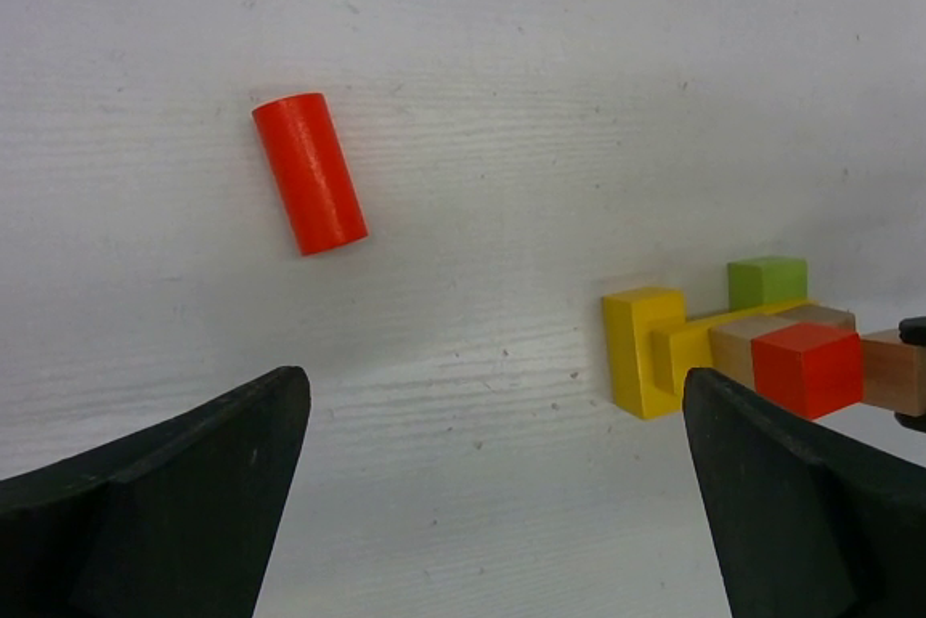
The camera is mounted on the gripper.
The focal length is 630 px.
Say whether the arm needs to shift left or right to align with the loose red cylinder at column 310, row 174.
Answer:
left
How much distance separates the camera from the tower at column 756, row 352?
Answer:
22.2 cm
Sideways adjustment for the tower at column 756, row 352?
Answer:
right 9.1 cm
